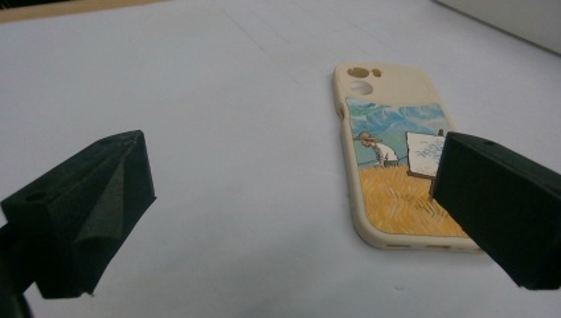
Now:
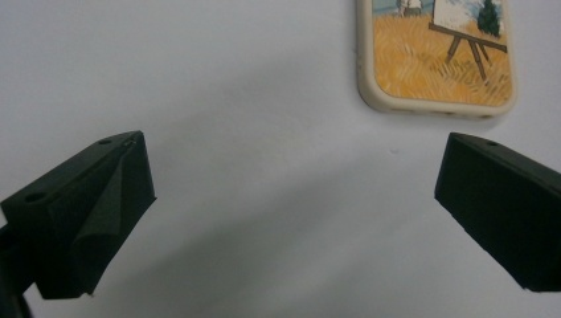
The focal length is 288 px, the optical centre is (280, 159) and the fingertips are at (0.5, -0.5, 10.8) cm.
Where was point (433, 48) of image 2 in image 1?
[415, 190]
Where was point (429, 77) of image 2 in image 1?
[416, 214]
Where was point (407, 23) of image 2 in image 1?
[388, 172]
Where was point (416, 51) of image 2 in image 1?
[400, 193]
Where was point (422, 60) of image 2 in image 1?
[407, 200]
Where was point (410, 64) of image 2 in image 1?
[397, 204]
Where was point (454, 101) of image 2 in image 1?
[446, 235]
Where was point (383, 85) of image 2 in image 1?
[375, 223]
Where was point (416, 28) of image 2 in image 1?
[396, 175]
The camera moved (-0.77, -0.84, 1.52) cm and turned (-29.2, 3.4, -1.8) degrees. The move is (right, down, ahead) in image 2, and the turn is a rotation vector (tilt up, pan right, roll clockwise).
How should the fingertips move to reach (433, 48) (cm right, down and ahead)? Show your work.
In image 1: (415, 190)
Lens distortion: small
With the camera's turn undone = (415, 190) rotated by (29.2, -3.4, 1.8) degrees = (405, 42)
Shift in x = 405 - 433 = -28 px
Pixels from centre = 405 - 280 = 125 px
Depth = (focal length × move right - pixels from centre × move ahead) / shift = (288 × (-0.77) - 125 × 1.52) / (-28) = (-221.76 - 190) / (-28) = -411.76 / (-28) = 14.7 cm
Right of the camera = (x - centre x) × depth / focal length = (433 - 280) × 14.7 / 288 = 7.8 cm
Down from the camera = (y - centre y) × depth / focal length = (48 - 159) × 14.7 / 288 = -5.7 cm
Offset = (right, down, depth) - fingertips = (7.8, -5.7, 14.7) - (0.5, -0.5, 10.8) = (7.3, -5.2, 3.9) cm
If I closed now, would that point be between the fingertips? no
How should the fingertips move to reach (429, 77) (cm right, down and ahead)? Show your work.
In image 1: (416, 214)
Lens distortion: small
With the camera's turn undone = (416, 214) rotated by (29.2, -3.4, 1.8) degrees = (400, 68)
Shift in x = 400 - 429 = -29 px
Pixels from centre = 400 - 280 = 120 px
Depth = (focal length × move right - pixels from centre × move ahead) / shift = (288 × (-0.77) - 120 × 1.52) / (-29) = (-221.76 - 182.4) / (-29) = -404.16 / (-29) = 13.9 cm
Right of the camera = (x - centre x) × depth / focal length = (429 - 280) × 13.9 / 288 = 7.2 cm
Down from the camera = (y - centre y) × depth / focal length = (77 - 159) × 13.9 / 288 = -4.0 cm
Offset = (right, down, depth) - fingertips = (7.2, -4.0, 13.9) - (0.5, -0.5, 10.8) = (6.7, -3.5, 3.1) cm
If I closed now, would that point be between the fingertips? no
